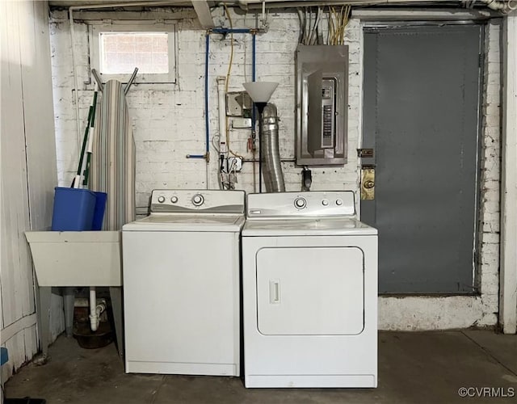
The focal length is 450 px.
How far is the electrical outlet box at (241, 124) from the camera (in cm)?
307.0
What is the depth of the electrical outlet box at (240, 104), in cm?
305.1
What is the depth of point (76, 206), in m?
2.62
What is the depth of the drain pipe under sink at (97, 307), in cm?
281.6
